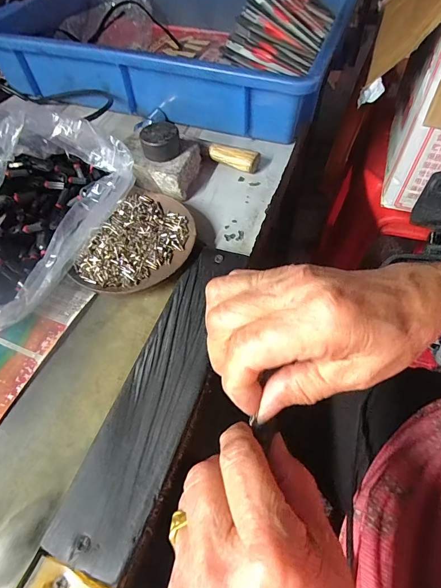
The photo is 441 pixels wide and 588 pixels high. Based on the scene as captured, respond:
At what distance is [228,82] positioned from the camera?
0.341 metres

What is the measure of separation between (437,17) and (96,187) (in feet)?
1.230

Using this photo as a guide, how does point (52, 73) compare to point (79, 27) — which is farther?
point (79, 27)

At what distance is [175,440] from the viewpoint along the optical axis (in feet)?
0.697

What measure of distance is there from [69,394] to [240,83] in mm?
321

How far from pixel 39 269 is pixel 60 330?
0.051 metres

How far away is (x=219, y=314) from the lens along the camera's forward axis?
0.167 m

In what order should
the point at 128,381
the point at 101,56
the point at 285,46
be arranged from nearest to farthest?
the point at 128,381, the point at 101,56, the point at 285,46

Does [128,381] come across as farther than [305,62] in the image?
No

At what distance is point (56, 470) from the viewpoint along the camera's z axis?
212mm

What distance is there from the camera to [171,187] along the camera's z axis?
332mm

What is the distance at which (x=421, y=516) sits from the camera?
242 mm

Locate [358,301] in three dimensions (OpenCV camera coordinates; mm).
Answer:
(60, 3, 150)

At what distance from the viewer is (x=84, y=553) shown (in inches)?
7.15

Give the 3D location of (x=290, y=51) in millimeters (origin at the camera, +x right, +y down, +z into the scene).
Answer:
(84, -291, 408)

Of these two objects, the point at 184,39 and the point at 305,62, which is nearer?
the point at 305,62

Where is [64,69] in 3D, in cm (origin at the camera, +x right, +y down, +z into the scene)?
(-19.0, -27.2, 40.7)

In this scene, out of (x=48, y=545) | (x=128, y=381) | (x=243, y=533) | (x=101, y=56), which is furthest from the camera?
(x=101, y=56)

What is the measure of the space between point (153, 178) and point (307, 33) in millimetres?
280

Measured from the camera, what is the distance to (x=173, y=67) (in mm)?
350

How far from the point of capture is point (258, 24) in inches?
15.86

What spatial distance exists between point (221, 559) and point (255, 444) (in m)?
0.045

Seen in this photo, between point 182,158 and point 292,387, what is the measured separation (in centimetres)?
25.7
